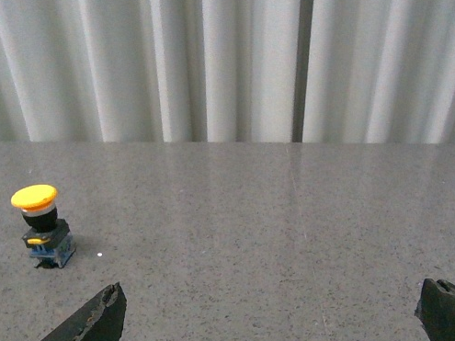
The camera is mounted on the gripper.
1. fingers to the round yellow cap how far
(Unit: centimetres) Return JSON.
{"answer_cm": 29.9}
